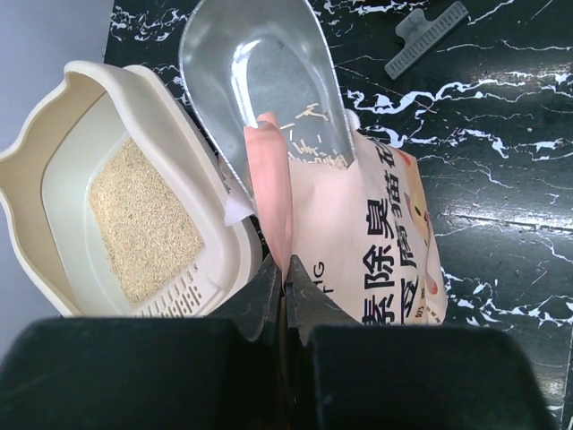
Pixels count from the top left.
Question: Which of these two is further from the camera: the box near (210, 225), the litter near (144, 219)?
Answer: litter

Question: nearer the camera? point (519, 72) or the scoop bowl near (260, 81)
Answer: scoop bowl near (260, 81)

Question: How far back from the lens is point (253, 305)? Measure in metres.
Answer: 0.090

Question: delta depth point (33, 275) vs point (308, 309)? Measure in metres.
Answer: 0.331

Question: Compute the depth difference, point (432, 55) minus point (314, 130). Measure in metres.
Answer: 0.191

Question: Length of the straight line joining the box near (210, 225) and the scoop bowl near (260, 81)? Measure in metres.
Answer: 0.192

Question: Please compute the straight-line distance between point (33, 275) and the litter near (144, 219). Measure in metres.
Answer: 0.150

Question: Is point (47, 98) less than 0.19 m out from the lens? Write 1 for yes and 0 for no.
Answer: 0

